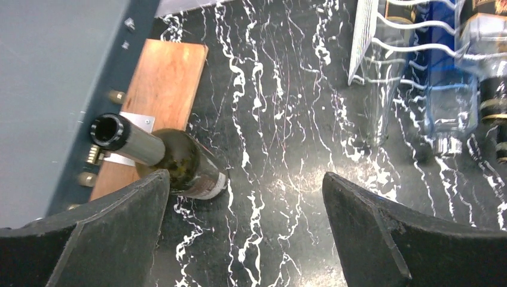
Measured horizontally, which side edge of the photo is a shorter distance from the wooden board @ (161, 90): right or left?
left
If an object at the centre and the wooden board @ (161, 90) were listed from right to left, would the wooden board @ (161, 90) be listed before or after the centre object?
after
